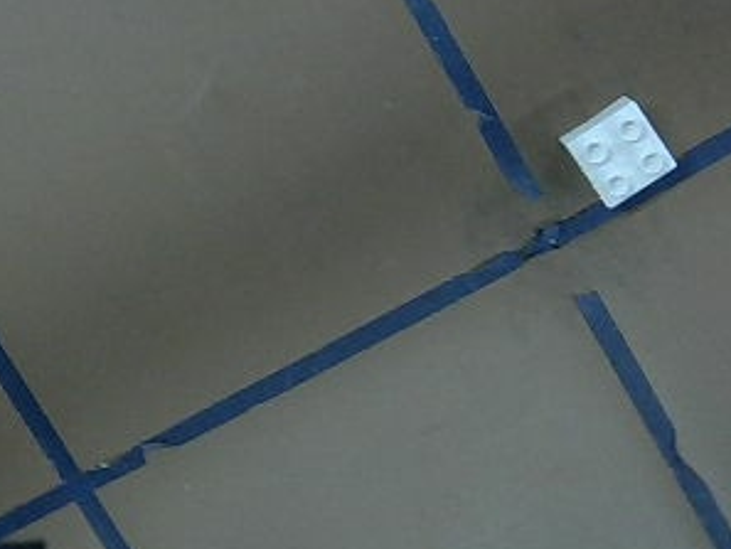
Please tell me the depth of the surface at (412,89) as seen from the camera. I need it in inches. Reply in plain English.
=> Maybe 18.5in.
How far off is the surface at (124,547) from whoever took this picture? I need it in inches. Reply in plain English.
=> Depth: 20.9in.
Say the depth of the surface at (641,331). I need it in inches. Reply in plain English.
=> Close to 19.4in.
Estimate the distance that separates the surface at (412,89) and the surface at (358,237). I need it in inches. Reply in plain English.
=> The distance is about 2.6in.
How much is the distance from the surface at (276,429) to the surface at (124,547)? I need it in inches. Reply in plain English.
=> They're about 3.6in apart.
At what distance from the camera does the surface at (358,237) appear? I need it in inches. Reply in plain English.
=> The surface at (358,237) sits about 19.2in away.
